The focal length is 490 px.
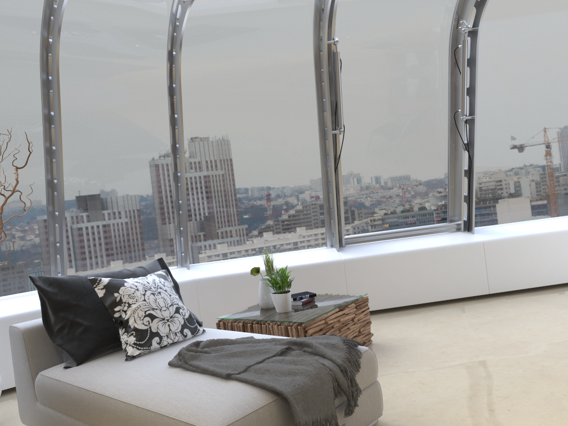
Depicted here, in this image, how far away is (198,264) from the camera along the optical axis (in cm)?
550

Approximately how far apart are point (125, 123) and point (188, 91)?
73cm

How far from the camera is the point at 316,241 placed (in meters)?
5.64

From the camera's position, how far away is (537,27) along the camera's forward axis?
17.2ft

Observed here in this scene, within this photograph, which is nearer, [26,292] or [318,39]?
[26,292]

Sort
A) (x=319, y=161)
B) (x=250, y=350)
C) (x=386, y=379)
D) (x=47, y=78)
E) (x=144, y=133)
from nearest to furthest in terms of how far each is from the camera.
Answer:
(x=250, y=350) < (x=386, y=379) < (x=47, y=78) < (x=144, y=133) < (x=319, y=161)

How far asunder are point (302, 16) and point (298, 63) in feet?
1.53

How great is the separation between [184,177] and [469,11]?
325cm

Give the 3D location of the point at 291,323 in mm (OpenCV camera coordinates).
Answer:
(54, 789, 3523)

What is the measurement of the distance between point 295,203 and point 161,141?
1.58 m

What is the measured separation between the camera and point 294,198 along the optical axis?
5.47 metres

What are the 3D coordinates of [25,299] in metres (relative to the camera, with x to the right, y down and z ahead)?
(-2.27, 0.76, 4.31)

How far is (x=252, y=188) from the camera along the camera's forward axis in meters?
5.38

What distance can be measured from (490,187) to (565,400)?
342 centimetres

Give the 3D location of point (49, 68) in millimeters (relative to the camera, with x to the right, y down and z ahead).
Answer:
(-2006, -1234, 4201)

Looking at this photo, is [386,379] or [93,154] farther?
[93,154]

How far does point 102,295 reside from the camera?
10.0ft

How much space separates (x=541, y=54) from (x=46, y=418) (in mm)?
5689

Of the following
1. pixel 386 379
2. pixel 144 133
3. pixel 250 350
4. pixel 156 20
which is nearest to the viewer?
pixel 250 350

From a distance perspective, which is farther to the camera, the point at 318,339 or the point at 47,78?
the point at 47,78

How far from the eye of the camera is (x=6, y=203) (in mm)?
4291

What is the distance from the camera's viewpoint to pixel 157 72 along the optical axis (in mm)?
4850

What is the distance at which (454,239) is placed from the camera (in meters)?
5.38
